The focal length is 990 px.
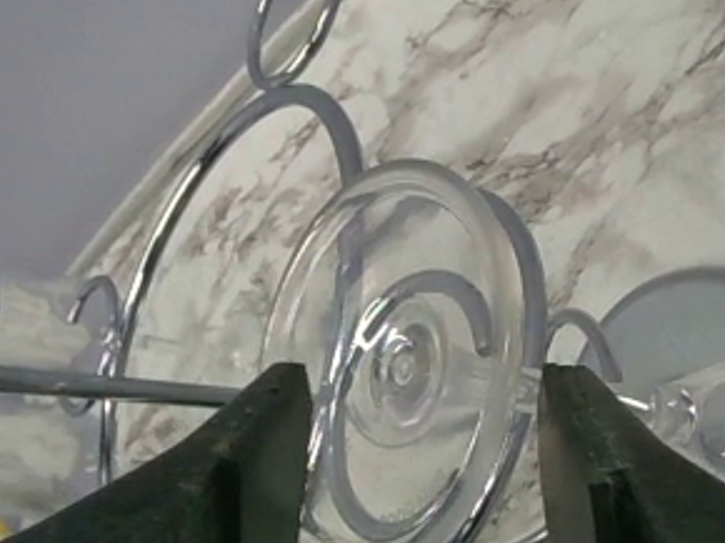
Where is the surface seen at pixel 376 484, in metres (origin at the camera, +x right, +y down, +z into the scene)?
(0.003, 0.036, 0.167)

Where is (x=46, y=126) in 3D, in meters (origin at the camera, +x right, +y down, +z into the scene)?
(-0.264, -0.122, 0.857)

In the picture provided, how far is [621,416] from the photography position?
11.3cm

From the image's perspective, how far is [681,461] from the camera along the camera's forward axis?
98 millimetres

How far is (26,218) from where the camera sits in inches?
38.33

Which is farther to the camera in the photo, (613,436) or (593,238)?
(593,238)

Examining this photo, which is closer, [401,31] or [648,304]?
[648,304]

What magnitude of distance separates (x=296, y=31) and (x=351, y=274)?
608 mm

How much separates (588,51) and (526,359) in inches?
15.32

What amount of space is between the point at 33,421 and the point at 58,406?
0.022 meters

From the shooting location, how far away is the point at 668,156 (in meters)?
0.448

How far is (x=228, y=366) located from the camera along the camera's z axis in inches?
28.99

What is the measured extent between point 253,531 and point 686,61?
1.328 ft

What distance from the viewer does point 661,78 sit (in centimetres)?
46.1

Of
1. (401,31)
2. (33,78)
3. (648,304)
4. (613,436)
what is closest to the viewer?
(613,436)

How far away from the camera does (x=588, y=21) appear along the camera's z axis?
508 millimetres

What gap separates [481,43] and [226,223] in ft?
0.946

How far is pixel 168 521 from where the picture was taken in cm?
8.8

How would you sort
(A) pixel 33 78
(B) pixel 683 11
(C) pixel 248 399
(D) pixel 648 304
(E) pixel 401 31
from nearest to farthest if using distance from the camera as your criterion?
(C) pixel 248 399
(D) pixel 648 304
(B) pixel 683 11
(E) pixel 401 31
(A) pixel 33 78

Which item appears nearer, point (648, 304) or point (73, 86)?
point (648, 304)

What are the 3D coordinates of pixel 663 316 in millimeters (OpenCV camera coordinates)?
(132, 20, 419)

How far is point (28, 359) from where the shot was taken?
62.1cm

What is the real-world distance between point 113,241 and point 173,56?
233 mm
